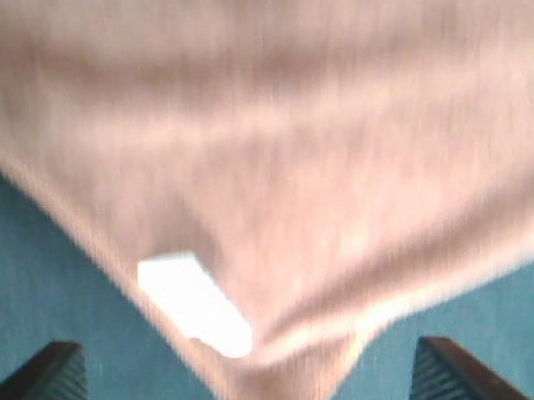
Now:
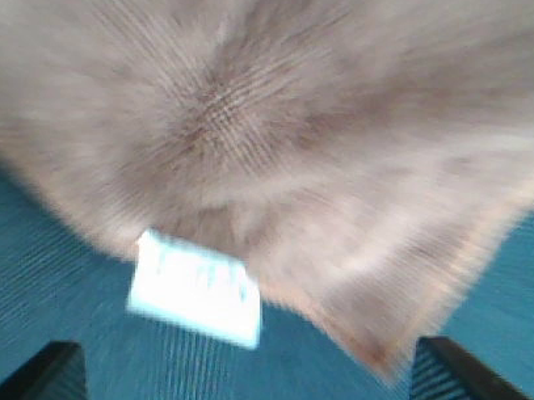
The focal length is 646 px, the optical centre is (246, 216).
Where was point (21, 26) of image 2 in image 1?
[81, 140]
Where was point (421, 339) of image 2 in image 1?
on the gripper
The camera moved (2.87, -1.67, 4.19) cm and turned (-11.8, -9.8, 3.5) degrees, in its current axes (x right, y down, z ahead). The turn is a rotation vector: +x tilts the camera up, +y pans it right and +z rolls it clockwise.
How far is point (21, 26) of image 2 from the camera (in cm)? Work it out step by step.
Same point in image 1: (81, 140)
Lens distortion: small
Corrected for the turn = (81, 140) rotated by (11.8, 9.8, -3.5) degrees = (182, 11)
Parallax in x = 182 - 21 = 161 px
Pixels from centre = 182 - 246 = -64 px
Depth = (focal length × move right - pixels from centre × move ahead) / parallax = (646 × 2.87 - (-64) × 4.19) / 161 = (1854.02 - (-268.16)) / 161 = 2122.18 / 161 = 13.2 cm
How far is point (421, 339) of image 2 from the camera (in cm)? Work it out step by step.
Same point in image 1: it moves with the camera, so can't triangulate
Depth ≈ 11.8 cm
